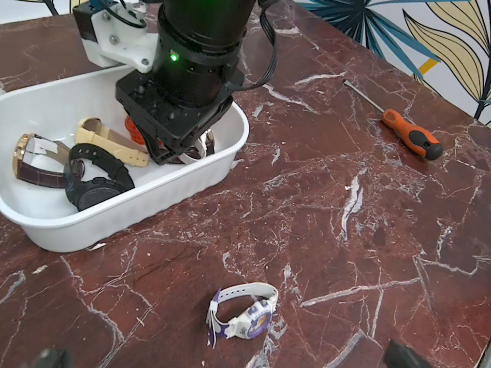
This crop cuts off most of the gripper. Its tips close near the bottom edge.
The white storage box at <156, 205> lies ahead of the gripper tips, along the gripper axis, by two hundred eight millimetres.
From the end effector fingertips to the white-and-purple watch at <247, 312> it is one hundred seventy-seven millimetres.
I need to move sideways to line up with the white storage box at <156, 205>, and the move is seventy millimetres to the left.
